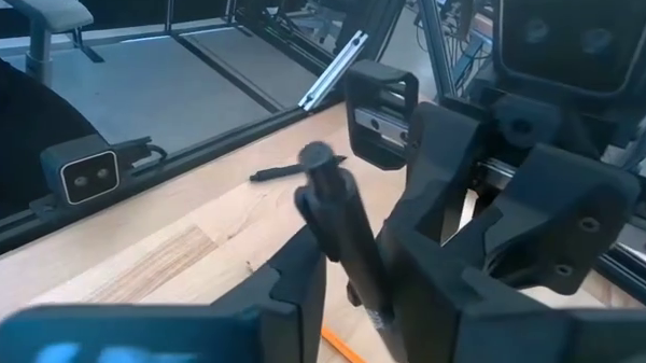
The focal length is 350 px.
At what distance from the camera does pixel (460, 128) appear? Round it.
13cm
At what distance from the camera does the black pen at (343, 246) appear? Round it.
8cm
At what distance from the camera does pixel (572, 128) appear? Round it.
12cm
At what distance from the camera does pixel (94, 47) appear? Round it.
164cm
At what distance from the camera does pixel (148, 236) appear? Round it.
29cm
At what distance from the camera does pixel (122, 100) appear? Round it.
144cm
